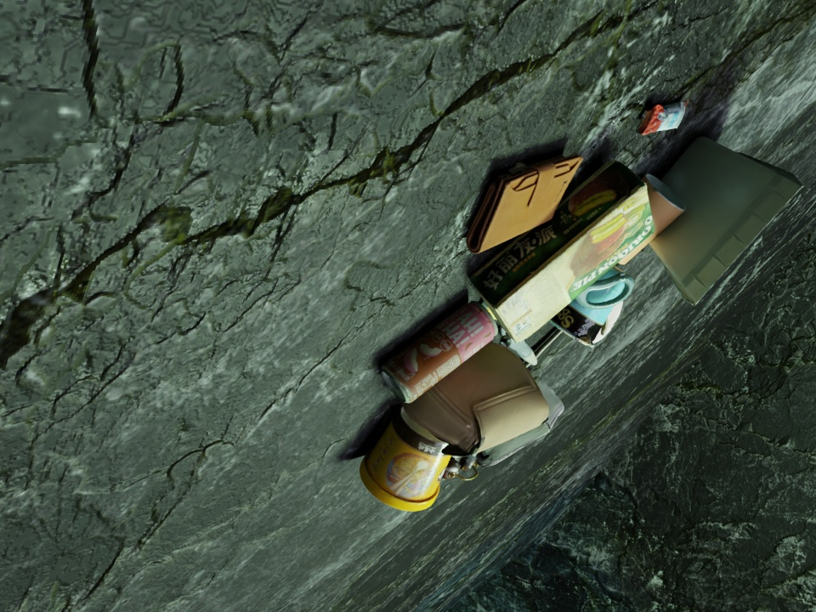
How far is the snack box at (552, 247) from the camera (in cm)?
98.3
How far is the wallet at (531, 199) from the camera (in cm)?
86.6
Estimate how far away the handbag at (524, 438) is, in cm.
136.2
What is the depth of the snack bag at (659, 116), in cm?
99.3
